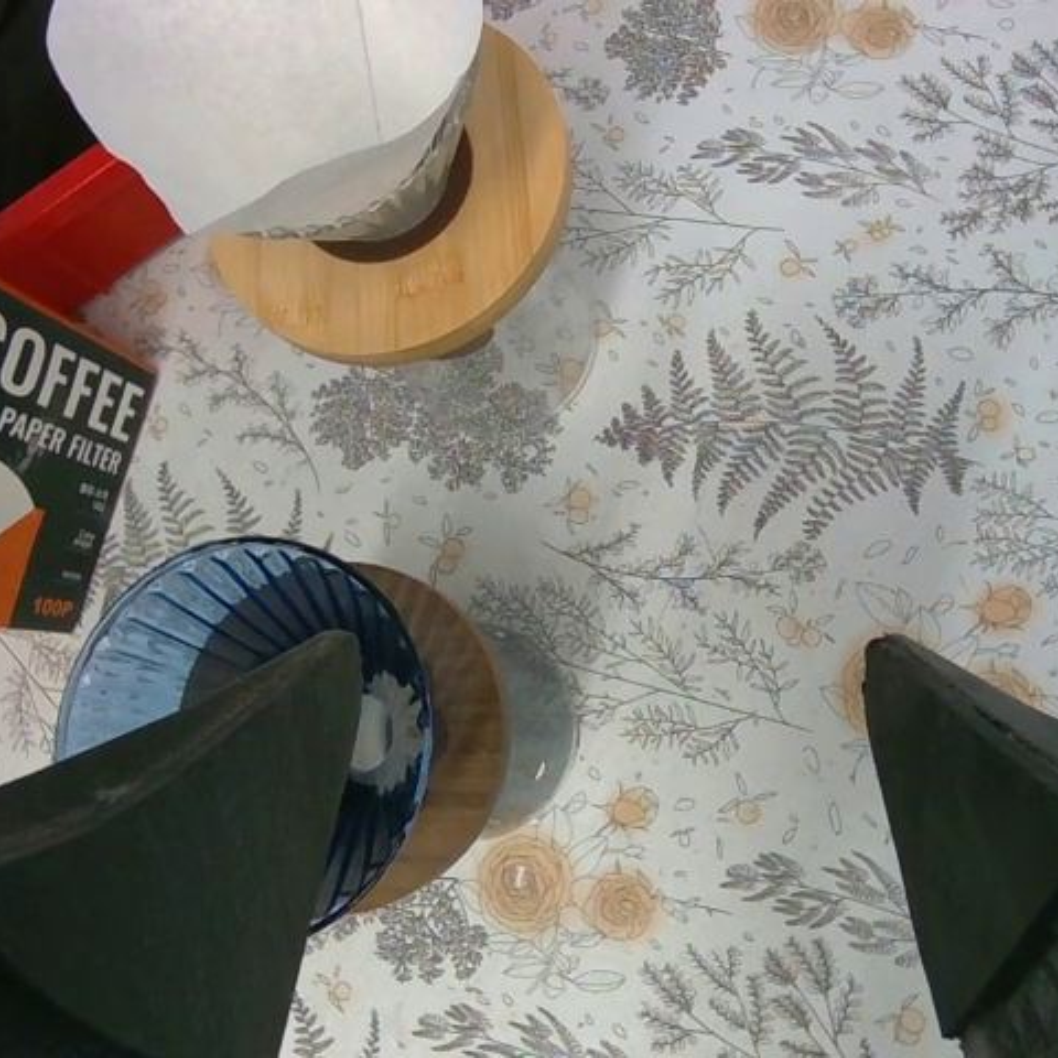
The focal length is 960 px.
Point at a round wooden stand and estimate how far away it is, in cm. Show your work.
Position in the image: (375, 303)
Endpoints: (285, 339), (563, 122)
Size in pixels = √((563 - 285)² + (339 - 122)²) = 353 px
Real size ≈ 10.8 cm
Depth = focal length × real size / size in pixels = 960 × 10.8 / 353 = 29.4 cm
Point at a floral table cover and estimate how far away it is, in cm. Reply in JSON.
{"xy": [1056, 397], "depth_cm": 39.7}
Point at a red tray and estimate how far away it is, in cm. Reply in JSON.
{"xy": [78, 232], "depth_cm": 42.3}
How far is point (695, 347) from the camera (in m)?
0.42
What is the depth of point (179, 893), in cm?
8.9
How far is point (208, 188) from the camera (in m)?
0.21
